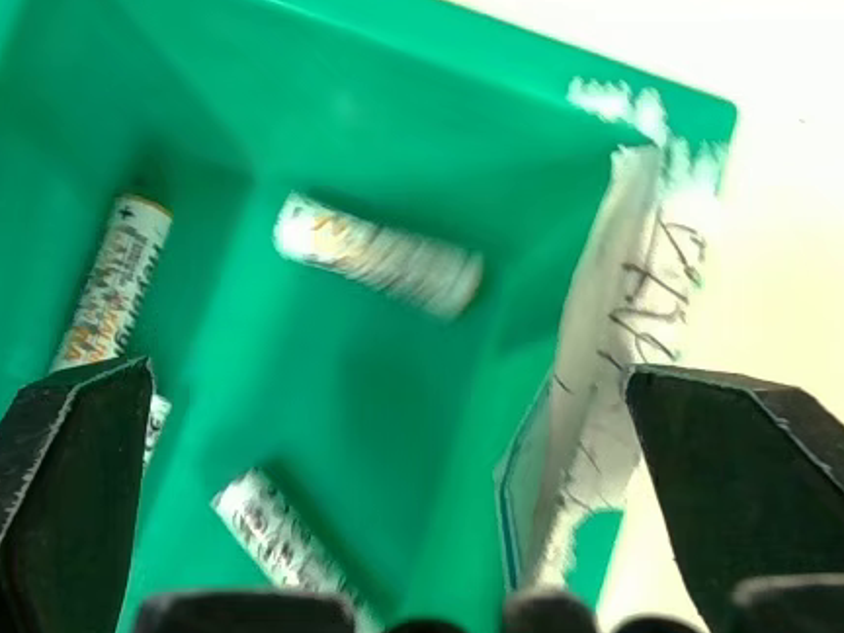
**Measure the width of the battery at [430, 274] from the image.**
~0.015 metres

**The battery at [430, 274]: how long?**
~0.054 metres

**What's the camera depth reading for the battery at [430, 274]?**
~0.198 metres

